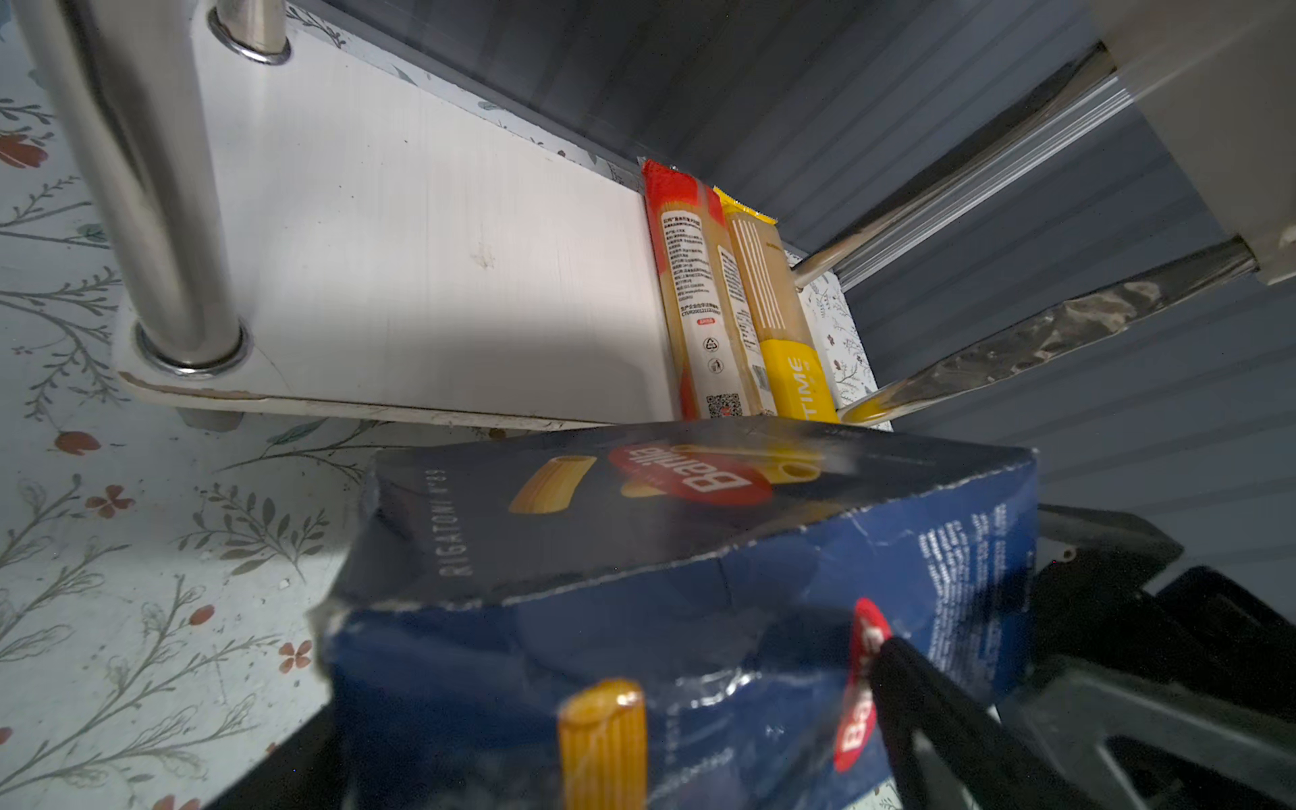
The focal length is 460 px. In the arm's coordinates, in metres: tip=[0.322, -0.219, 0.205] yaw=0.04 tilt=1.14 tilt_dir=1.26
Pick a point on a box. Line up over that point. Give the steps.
Box: pixel (699, 561)
Going straight down, the gripper lands at: (645, 668)
Gap right in the picture: about -0.007 m (as if seen from straight overhead; perspective puts the point's pixel right of the landing spot)
Gap up in the picture: about 0.014 m
Picture right, in the arm's axes = (cos(yaw), sin(yaw)) = (cos(0.04), sin(0.04)) = (0.999, 0.040)
Picture up, in the arm's axes = (-sin(yaw), cos(yaw)) = (-0.040, 0.999)
Move = gap right * picture right + gap up * picture up = -0.007 * (0.999, 0.040) + 0.014 * (-0.040, 0.999) = (-0.008, 0.014) m
Target = tip + move = (0.322, -0.219) + (-0.008, 0.014) = (0.314, -0.205) m
Distance to move = sqrt((-0.008)^2 + 0.014^2) = 0.016 m
Lined up to begin with (within 0.02 m)? 0.016 < 0.02, so yes
